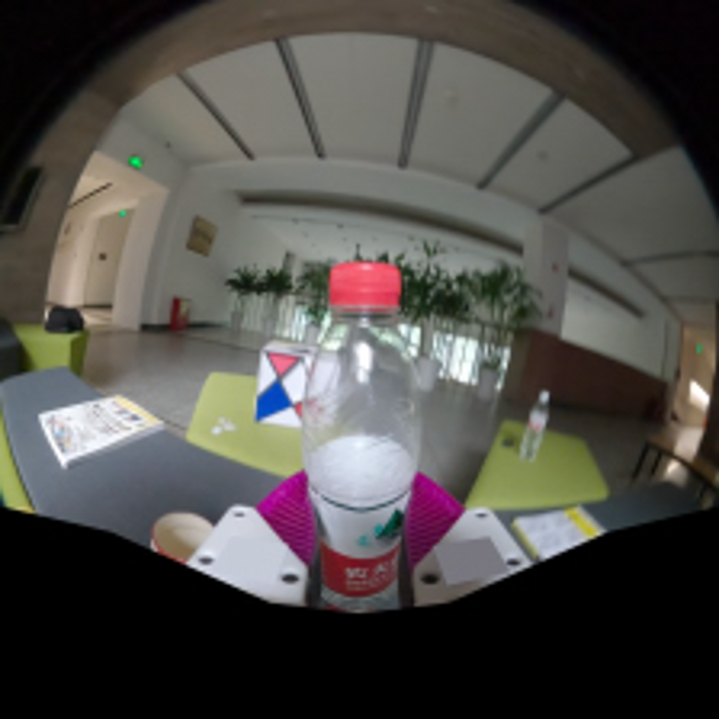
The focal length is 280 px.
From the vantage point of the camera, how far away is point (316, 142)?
115.72 inches

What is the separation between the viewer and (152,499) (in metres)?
0.311

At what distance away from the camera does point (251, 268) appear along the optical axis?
662.1 cm

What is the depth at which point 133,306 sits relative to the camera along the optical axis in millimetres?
3460

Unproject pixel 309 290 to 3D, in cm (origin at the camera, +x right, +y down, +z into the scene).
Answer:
(-110.5, -149.6, 599.7)

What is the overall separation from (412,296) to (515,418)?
2.014 metres

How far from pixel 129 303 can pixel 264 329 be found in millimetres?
3190

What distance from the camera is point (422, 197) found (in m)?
4.021

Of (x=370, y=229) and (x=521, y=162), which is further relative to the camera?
(x=370, y=229)

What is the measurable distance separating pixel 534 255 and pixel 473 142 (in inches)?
85.30

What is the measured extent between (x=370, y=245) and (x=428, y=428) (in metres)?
5.830

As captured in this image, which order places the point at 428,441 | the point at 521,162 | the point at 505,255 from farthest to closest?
the point at 505,255 > the point at 521,162 > the point at 428,441

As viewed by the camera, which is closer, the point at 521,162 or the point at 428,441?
the point at 428,441

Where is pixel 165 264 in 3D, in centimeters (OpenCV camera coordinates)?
(-336.7, -162.0, 377.5)

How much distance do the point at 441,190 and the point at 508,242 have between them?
6.941 feet

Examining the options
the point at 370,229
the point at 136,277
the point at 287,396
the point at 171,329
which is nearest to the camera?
the point at 287,396

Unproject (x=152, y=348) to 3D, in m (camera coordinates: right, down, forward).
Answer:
(-2.588, -0.128, 2.788)

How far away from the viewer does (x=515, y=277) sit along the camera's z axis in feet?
11.420

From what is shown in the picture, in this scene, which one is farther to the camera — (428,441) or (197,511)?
(428,441)

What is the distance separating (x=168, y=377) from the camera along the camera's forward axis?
2.039 m

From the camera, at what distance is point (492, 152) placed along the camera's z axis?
2.358 m

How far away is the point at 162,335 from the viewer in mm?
3680

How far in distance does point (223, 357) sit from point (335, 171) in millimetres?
3231
